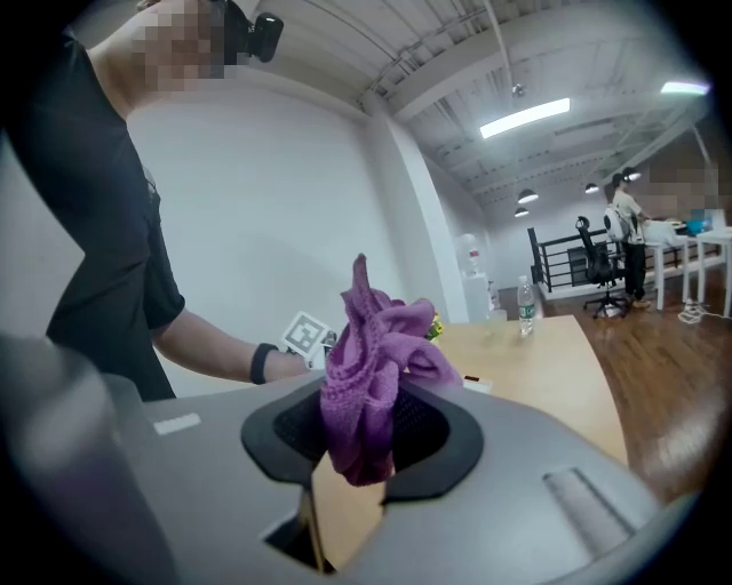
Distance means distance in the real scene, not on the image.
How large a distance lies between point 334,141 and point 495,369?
167.5cm

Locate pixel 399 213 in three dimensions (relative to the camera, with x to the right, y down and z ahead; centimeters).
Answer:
(27.0, -61.8, 131.7)

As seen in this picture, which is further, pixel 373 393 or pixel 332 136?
pixel 332 136

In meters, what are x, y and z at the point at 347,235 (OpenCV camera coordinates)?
(-0.120, -0.333, 1.045)

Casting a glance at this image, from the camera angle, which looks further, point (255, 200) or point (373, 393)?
point (255, 200)

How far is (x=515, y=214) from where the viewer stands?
4.240 metres

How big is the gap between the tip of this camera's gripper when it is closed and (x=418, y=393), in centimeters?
4.7

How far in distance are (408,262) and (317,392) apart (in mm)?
1363

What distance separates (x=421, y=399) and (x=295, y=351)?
0.805ft

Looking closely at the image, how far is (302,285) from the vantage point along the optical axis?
82.1 cm

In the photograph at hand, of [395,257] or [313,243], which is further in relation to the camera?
[395,257]

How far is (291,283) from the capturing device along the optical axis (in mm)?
782

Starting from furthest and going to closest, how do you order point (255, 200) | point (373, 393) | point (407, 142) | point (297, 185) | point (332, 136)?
point (407, 142) → point (332, 136) → point (297, 185) → point (255, 200) → point (373, 393)

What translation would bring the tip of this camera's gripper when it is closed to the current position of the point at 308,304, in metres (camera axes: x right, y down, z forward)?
(-0.280, 0.022, 0.719)

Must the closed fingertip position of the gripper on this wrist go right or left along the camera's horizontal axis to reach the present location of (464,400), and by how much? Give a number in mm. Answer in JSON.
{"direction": "right", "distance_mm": 50}

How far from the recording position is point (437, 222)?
1.389m

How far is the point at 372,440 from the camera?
0.246 feet

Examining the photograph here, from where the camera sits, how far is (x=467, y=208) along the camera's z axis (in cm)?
348.4

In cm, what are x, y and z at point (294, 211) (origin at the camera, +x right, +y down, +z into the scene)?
(-38.0, -41.1, 83.2)

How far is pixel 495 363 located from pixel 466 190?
5.107 meters

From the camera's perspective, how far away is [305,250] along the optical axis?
85.4 cm

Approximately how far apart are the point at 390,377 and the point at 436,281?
129.7 cm

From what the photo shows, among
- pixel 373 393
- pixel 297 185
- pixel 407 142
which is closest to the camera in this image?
pixel 373 393

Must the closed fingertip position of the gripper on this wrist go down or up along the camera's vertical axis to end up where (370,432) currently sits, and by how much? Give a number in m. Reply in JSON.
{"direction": "down", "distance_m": 0.021}

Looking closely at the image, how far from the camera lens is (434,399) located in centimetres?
6.5

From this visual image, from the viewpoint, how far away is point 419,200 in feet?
3.992

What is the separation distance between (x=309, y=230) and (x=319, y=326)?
746 mm
